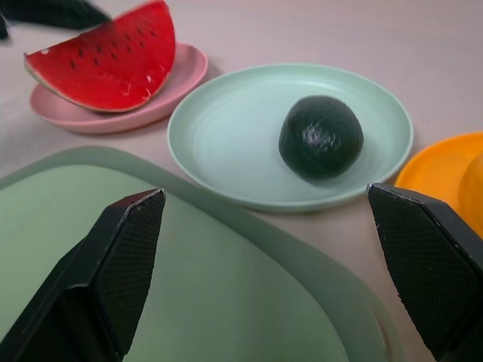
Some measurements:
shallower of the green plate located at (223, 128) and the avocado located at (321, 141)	the avocado
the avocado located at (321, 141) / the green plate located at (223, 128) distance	0.101 metres
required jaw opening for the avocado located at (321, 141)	0.057 metres
